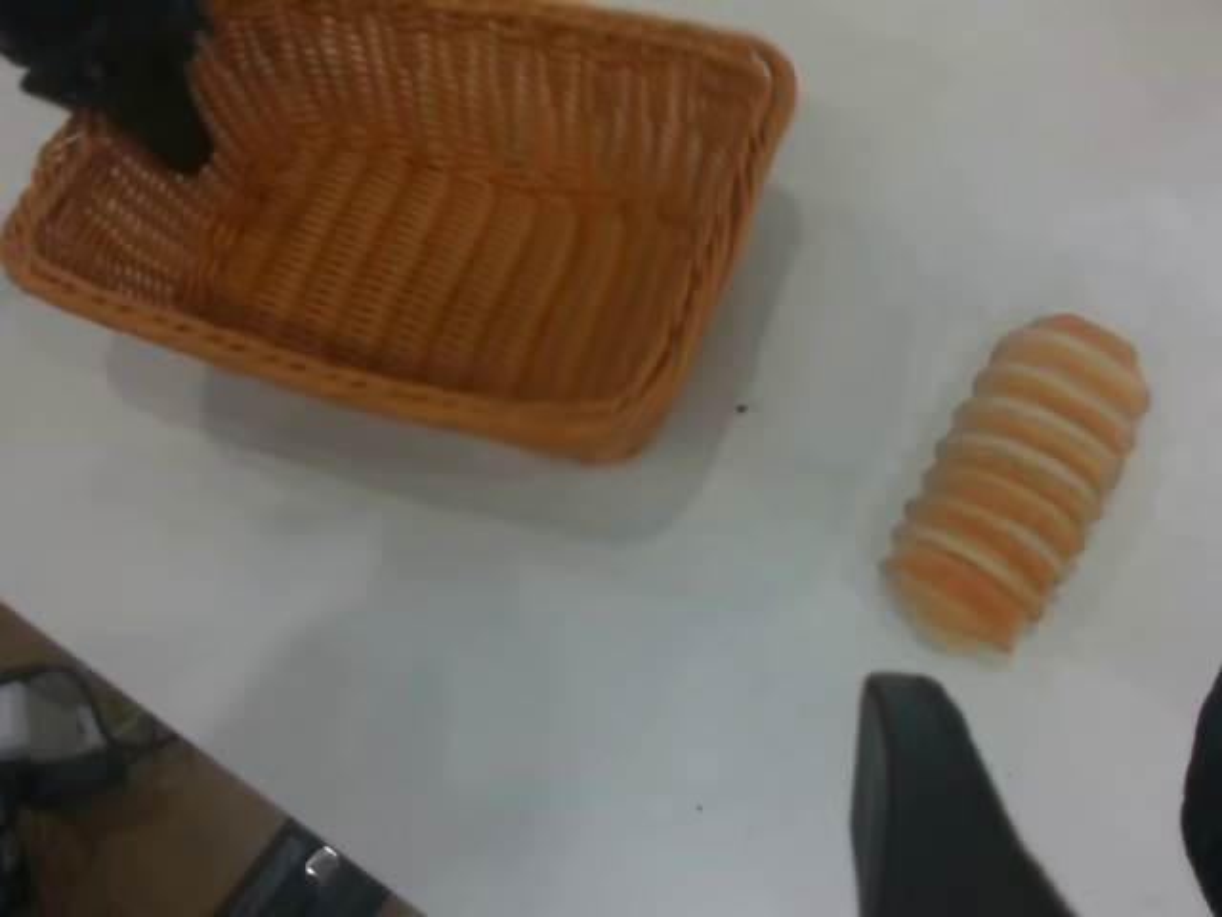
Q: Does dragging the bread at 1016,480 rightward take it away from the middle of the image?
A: yes
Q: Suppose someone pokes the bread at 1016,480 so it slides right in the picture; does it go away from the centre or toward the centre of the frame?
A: away from the centre
